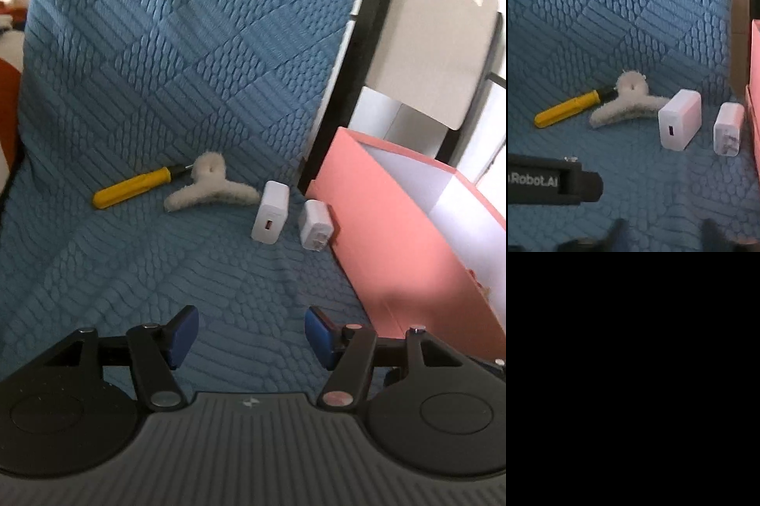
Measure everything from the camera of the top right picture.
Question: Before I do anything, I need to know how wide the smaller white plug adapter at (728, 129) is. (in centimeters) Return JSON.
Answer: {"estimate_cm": 3.0}

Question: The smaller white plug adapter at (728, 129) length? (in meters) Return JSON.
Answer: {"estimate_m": 0.061}

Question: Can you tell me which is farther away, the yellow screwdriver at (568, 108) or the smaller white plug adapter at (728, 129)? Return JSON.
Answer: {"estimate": "yellow screwdriver"}

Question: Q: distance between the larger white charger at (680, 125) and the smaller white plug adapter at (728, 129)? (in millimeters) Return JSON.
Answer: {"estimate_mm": 53}

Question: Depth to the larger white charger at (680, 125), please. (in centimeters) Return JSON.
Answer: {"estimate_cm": 36.7}

